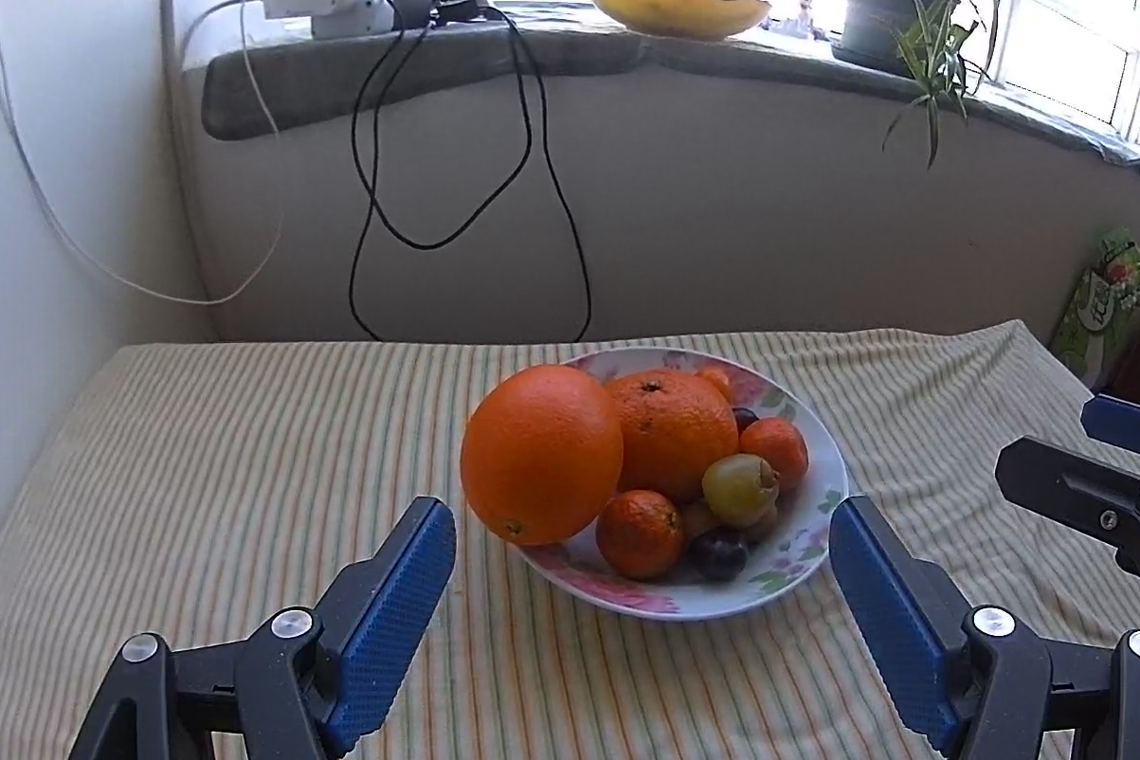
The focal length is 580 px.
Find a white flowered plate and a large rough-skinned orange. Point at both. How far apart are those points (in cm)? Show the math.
White flowered plate: at (793, 550), depth: about 24.7 cm
Large rough-skinned orange: at (540, 456), depth: about 20.3 cm
Gap across the image: about 11.8 cm
Depth gap = 24.7 - 20.3 = 4.4 cm
Straight-line distance = sqrt(gap across the image^2 + depth gap^2) = sqrt(11.8^2 + 4.4^2) = 12.6 cm
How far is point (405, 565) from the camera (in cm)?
8.9
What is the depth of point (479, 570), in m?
0.250
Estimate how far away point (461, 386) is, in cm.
35.4
